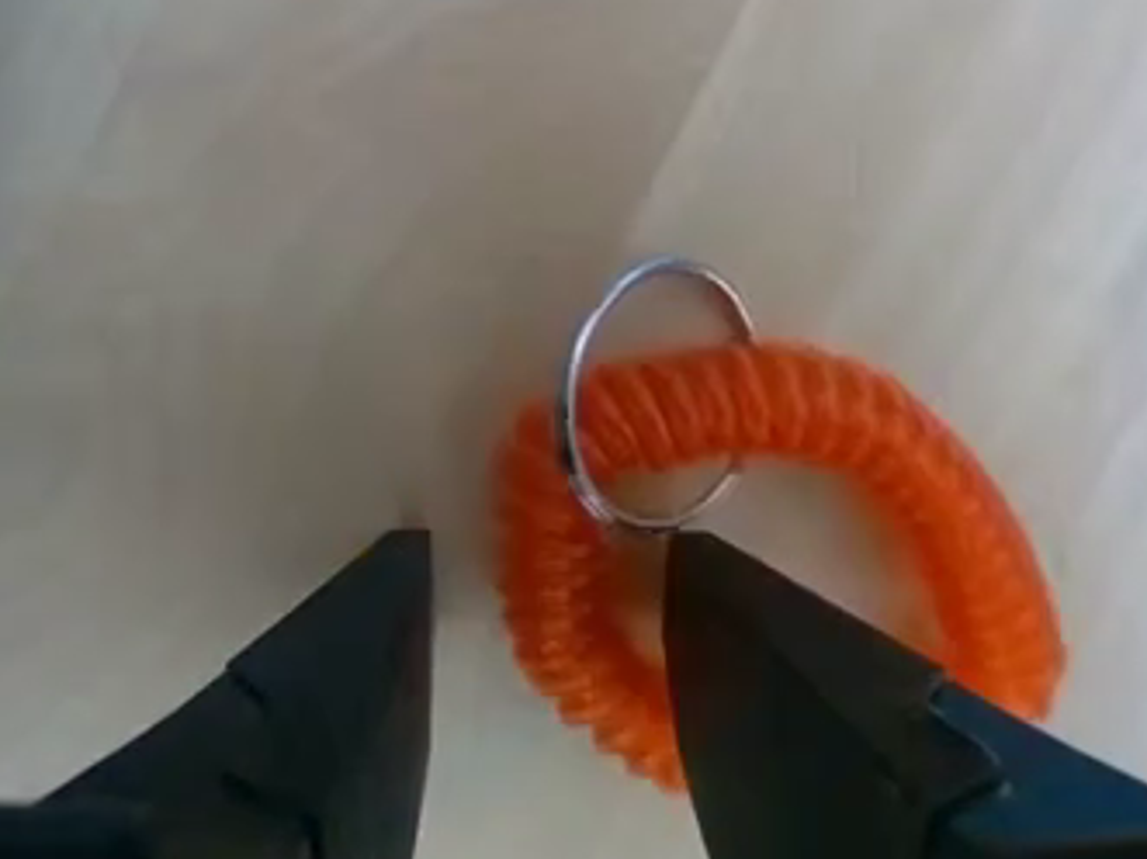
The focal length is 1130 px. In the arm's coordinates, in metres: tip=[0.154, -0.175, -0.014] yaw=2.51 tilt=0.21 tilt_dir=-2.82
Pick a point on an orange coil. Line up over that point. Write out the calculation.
Orange coil: at (788, 400)
Where the gripper would land: (543, 583)
Gap right in the image ~ 0.021 m
Gap up in the image ~ 0.019 m
Image right, in the arm's axes = (cos(yaw), sin(yaw)) = (cos(2.51), sin(2.51)) = (-0.807, 0.590)
Image up, in the arm's axes = (-sin(yaw), cos(yaw)) = (-0.590, -0.807)
Move = gap right * image right + gap up * image up = 0.021 * (-0.807, 0.590) + 0.019 * (-0.590, -0.807) = (-0.028, -0.003) m
New position = tip + move = (0.154, -0.175) + (-0.028, -0.003) = (0.126, -0.178) m
Distance to move = sqrt((-0.028)**2 + (-0.003)**2) = 0.028 m
Already lined up (within 0.02 m)? 0.028 >= 0.02, so no
